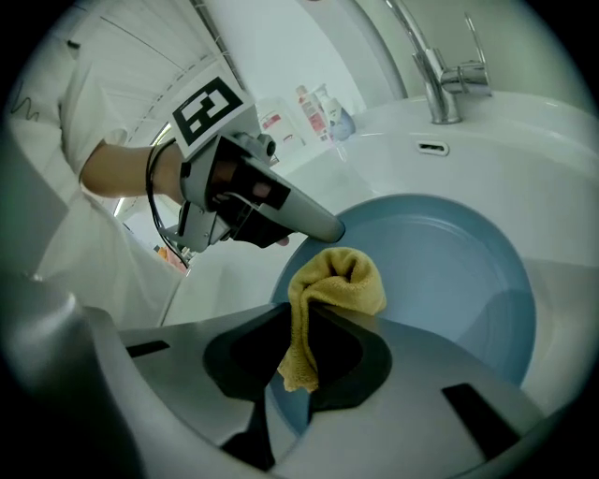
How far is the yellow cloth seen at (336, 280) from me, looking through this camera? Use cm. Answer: 10.0 centimeters
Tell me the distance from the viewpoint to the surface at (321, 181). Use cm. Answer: 40.4 centimeters
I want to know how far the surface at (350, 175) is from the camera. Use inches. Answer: 14.7 inches
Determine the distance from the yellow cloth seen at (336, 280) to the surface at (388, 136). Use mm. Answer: 262 millimeters
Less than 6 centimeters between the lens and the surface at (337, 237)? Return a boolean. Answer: False
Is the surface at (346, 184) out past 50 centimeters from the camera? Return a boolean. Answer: False
